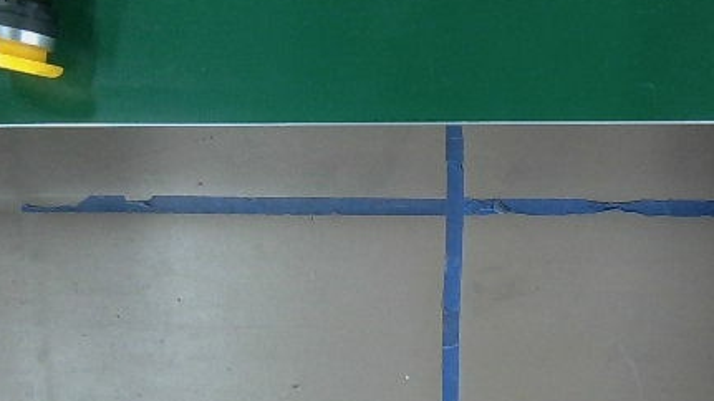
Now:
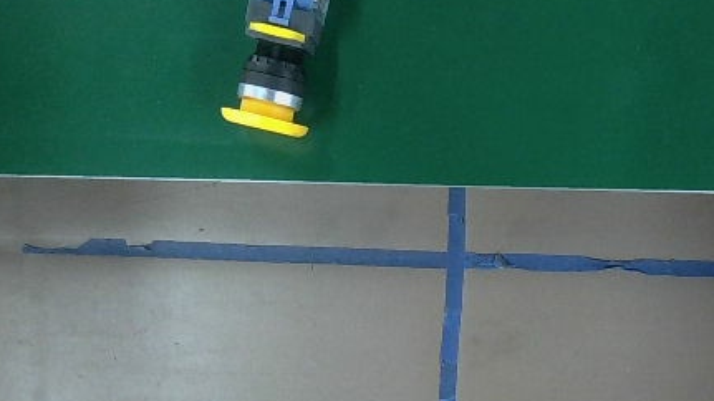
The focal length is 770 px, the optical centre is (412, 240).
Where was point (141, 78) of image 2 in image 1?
[136, 23]
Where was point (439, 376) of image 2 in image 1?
[442, 324]
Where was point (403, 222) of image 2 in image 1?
[401, 170]
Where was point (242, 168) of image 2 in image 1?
[240, 111]
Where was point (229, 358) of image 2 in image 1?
[232, 312]
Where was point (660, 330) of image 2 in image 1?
[660, 271]
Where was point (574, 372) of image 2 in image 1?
[575, 315]
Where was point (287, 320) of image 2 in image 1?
[289, 272]
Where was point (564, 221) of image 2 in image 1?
[562, 164]
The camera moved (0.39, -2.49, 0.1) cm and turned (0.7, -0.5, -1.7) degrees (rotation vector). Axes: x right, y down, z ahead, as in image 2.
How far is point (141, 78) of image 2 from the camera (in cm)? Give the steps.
Same point in image 1: (136, 23)
Lens distortion: small
With the camera's turn undone = (136, 23) rotated by (-0.7, 0.5, 1.7) degrees = (151, 26)
Shift in y = 26 - 78 = -52 px
Pixels from centre = 26 - 240 = -214 px
Depth = (focal length * move down - pixels from centre * move ahead) / shift = (770 * (-2.49) - (-214) * 0.1) / (-52) = (-1917.3 - (-21.4)) / (-52) = -1895.9 / (-52) = 36.5 cm
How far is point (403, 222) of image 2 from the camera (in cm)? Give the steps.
Same point in image 1: (401, 170)
Lens distortion: small
With the camera's turn undone = (401, 170) rotated by (-0.7, 0.5, 1.7) degrees = (410, 179)
Shift in y = 179 - 222 = -43 px
Pixels from centre = 179 - 240 = -61 px
Depth = (focal length * move down - pixels from centre * move ahead) / shift = (770 * (-2.49) - (-61) * 0.1) / (-43) = (-1917.3 - (-6.1)) / (-43) = -1911.2 / (-43) = 44.4 cm
